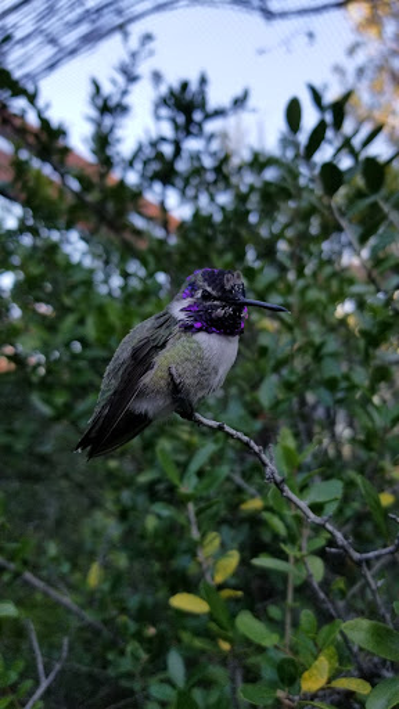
From the image, the width of the twig seen at (288, 604) is estimated at 0.002 meters.
Width-wise, the hummingbird seen at (172, 360) comes in at 0.028 meters.
The camera sees the twig seen at (288, 604) at a depth of 0.288 meters.
